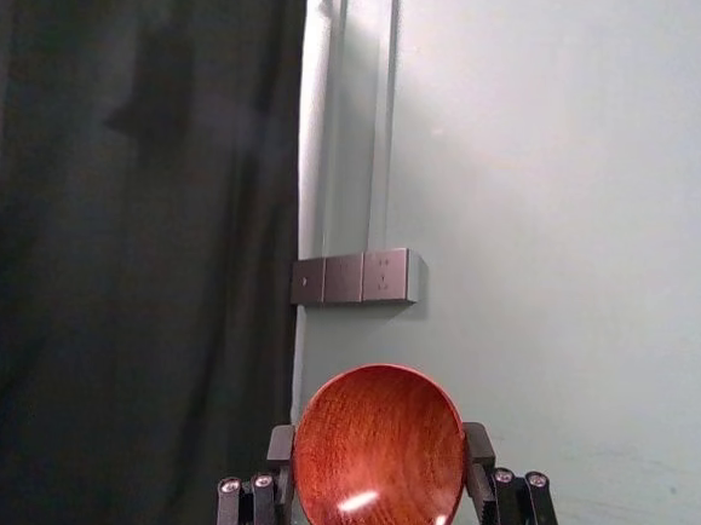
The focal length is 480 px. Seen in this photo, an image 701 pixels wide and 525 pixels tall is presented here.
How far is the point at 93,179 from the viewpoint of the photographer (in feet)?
2.508

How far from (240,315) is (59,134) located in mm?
415

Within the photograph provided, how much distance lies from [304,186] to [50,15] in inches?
19.67

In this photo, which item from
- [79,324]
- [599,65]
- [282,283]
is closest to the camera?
[599,65]

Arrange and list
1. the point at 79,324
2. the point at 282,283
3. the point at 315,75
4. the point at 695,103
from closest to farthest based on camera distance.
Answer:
the point at 695,103 < the point at 79,324 < the point at 282,283 < the point at 315,75

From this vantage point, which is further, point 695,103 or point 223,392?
point 223,392

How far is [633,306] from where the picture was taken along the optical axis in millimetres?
600

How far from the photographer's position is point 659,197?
0.603 meters

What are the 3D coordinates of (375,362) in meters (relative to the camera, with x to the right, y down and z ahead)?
(0.044, 0.173, 0.822)

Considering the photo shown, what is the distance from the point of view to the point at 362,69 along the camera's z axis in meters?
0.953

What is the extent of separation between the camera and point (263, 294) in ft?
2.970

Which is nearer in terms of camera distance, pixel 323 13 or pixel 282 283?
pixel 282 283

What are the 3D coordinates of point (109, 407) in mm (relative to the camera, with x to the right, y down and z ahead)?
(-387, 233, 755)

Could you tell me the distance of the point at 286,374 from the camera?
90.2 centimetres

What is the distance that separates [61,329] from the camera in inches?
28.54

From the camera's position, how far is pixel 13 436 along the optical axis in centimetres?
68.2

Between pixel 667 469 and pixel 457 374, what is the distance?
0.922 ft

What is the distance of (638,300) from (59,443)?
2.776 ft

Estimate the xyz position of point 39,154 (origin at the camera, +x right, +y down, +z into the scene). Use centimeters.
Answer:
(-47.2, -16.4, 71.3)

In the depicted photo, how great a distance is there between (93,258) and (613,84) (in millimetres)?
817

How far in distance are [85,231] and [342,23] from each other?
0.664 meters

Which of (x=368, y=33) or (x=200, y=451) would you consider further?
(x=368, y=33)

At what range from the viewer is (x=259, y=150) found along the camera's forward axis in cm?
94.3
